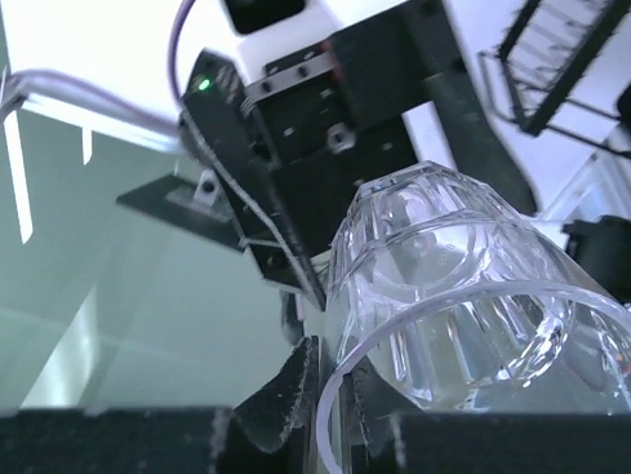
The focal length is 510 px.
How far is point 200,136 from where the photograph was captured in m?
0.247

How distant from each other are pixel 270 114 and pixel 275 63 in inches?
1.03

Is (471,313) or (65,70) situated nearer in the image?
(471,313)

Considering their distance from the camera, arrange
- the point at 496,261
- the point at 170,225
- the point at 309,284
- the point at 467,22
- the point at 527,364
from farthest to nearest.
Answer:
the point at 170,225 > the point at 467,22 > the point at 309,284 > the point at 527,364 > the point at 496,261

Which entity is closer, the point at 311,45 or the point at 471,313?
the point at 471,313

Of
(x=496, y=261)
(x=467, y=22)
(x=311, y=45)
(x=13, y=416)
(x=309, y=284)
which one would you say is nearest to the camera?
(x=13, y=416)

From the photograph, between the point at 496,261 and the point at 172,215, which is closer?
the point at 496,261

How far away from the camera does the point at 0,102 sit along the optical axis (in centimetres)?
81.0

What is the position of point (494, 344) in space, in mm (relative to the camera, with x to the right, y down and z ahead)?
(55, 33, 152)

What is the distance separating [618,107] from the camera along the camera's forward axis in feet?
2.153

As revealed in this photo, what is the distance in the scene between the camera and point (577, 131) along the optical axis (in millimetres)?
766

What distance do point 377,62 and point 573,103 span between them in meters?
0.592

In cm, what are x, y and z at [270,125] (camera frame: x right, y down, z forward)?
(-2.4, -6.0, 27.8)

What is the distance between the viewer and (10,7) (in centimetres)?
79.2

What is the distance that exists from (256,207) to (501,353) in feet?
0.416

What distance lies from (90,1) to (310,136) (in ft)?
2.141

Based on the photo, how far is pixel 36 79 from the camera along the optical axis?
34.07 inches

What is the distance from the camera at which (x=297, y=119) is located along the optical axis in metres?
0.281

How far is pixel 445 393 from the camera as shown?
151 millimetres

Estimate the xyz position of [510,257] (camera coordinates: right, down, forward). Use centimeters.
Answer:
(4.6, 0.5, 11.7)

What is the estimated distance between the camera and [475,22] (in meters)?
0.687

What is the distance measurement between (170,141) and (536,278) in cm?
83.8

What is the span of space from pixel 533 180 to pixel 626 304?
1.210 feet
